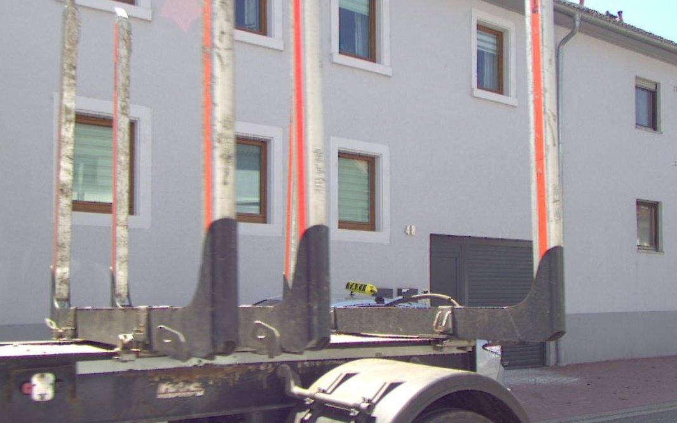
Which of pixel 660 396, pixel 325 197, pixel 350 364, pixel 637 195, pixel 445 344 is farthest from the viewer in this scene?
pixel 637 195

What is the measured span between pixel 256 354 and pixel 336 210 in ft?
3.11

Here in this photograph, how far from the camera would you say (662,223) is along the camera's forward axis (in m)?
15.9

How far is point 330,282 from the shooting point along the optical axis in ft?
7.73

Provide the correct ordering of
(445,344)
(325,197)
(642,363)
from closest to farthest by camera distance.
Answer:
(325,197), (445,344), (642,363)

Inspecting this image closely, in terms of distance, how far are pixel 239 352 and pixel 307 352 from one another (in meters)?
0.33

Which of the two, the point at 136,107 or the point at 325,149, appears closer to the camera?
the point at 325,149

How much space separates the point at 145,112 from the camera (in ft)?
14.4

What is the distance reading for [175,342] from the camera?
2942mm

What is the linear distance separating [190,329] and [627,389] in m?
8.53

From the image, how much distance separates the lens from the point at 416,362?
343cm

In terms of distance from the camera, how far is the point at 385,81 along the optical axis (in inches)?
107

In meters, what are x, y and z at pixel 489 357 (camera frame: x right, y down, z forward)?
(0.77, 0.73, 3.29)

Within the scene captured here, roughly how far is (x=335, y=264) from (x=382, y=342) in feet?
2.03

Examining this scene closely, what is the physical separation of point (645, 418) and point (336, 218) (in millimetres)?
6801

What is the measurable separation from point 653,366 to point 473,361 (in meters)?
10.6

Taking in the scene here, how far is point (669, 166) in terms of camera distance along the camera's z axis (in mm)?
16214

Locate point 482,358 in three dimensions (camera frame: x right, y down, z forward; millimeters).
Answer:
(739, 736, 3290)

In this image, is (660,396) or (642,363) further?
(642,363)

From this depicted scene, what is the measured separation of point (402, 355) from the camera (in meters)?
3.34

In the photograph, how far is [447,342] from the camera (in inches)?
150

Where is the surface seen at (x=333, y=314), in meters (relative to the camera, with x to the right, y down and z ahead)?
(-0.02, 0.38, 2.38)

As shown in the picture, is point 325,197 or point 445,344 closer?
point 325,197
